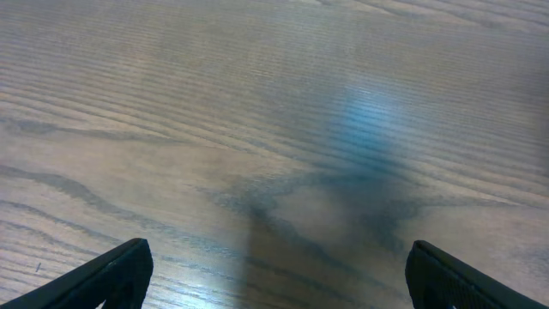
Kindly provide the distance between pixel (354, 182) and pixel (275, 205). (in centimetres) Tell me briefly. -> The straight-line distance between pixel (354, 182) and pixel (275, 205) is 6.2 cm.
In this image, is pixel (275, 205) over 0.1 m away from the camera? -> Yes
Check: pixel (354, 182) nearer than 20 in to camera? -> Yes
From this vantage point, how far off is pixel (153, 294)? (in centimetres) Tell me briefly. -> Pixel (153, 294) lies at roughly 18.0 cm from the camera.
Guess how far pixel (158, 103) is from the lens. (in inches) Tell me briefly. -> Seen from the camera, pixel (158, 103) lies at a depth of 9.5 in.
